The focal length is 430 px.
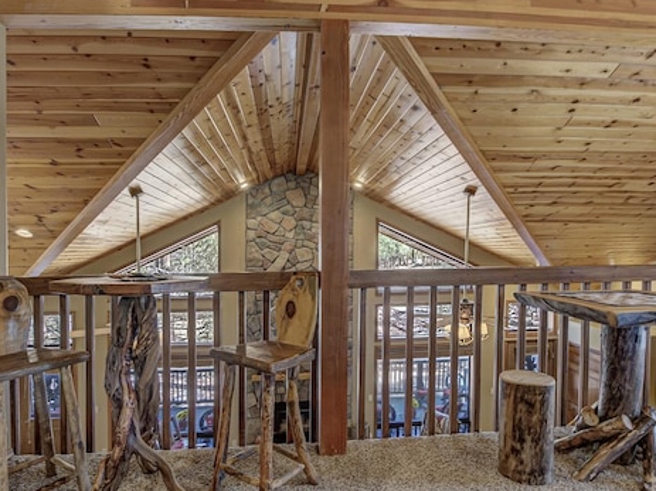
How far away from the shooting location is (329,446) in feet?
7.03

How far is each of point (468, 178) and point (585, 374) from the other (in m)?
1.96

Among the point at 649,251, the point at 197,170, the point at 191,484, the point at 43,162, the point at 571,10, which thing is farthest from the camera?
the point at 649,251

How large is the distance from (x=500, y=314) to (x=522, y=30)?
5.02ft

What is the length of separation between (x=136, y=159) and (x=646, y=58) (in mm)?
3443

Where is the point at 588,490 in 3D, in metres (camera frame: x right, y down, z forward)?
(1.09, 1.03, 1.84)

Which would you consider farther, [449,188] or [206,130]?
[449,188]

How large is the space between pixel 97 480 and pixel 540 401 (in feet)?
5.91

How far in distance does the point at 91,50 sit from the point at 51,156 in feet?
3.11

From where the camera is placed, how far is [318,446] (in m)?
2.19

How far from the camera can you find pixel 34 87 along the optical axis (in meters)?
2.57

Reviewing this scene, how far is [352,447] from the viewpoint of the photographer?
2.21m

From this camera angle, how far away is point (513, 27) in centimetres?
222

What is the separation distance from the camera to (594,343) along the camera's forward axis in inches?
242

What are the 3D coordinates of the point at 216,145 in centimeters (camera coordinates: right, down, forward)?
(-102, -91, 394)

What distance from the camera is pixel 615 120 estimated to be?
332 cm

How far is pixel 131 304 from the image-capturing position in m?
1.69

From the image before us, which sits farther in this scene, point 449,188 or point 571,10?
point 449,188

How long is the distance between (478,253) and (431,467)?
5.44 m

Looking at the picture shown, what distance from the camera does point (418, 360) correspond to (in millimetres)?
6347

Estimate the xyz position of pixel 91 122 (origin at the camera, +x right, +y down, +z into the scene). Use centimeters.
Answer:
(-155, -81, 281)

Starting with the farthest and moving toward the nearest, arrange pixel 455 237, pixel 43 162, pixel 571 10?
pixel 455 237 > pixel 43 162 > pixel 571 10

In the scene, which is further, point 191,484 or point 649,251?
point 649,251
